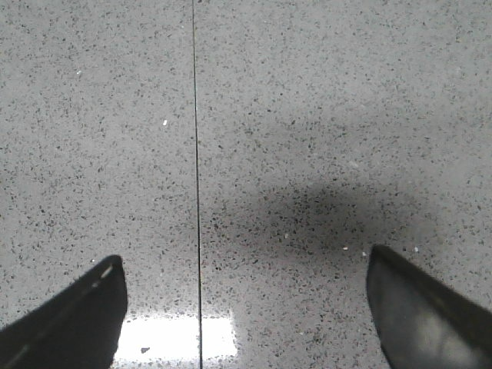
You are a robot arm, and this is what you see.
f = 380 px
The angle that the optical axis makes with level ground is 80 deg.
